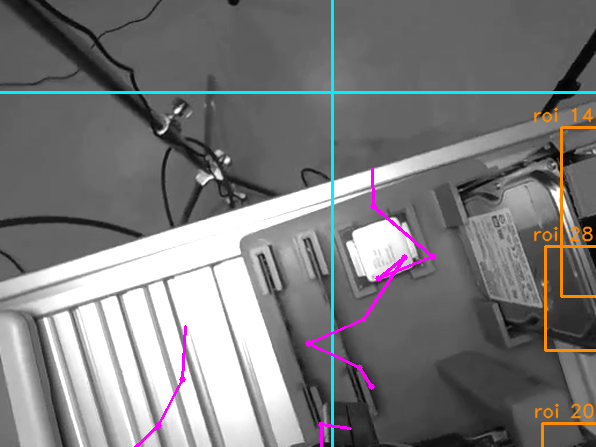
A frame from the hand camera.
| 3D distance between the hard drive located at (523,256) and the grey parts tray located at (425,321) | 0.1 metres. |
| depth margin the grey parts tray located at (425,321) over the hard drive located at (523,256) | 0.1 metres. |
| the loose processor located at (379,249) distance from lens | 0.3 metres. |
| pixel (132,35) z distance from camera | 1.3 metres. |
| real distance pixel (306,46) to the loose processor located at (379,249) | 1.1 metres. |
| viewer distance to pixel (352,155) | 1.2 metres. |
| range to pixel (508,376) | 0.3 metres. |
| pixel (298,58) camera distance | 1.3 metres. |
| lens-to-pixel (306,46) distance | 1.3 metres. |
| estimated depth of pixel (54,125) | 1.3 metres. |
